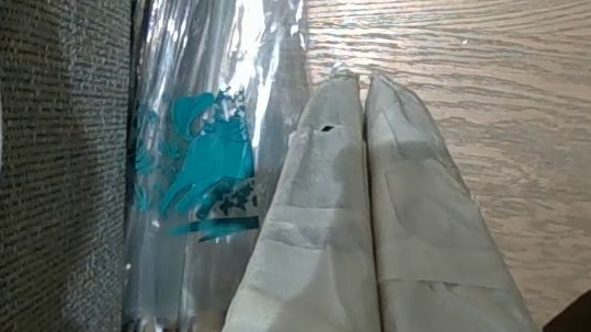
dist the spot at <412, 67> to the spot at <159, 24>? I need it in mm.
approx. 200mm

dist the spot at <45, 31> to the spot at <463, 109>? I need it in mm.
approx. 358mm

dist the spot at <586, 151> to the spot at <538, 0>? I need it in mm.
approx. 126mm

The spot at <159, 231> and the spot at <463, 109>: which is further from the camera?
the spot at <463, 109>

Farther one, the spot at <45, 31> or the spot at <412, 67>?
the spot at <412, 67>

Please tell me the depth of the spot at <538, 0> as seen from the camera. I need it in mm.
approx. 555mm

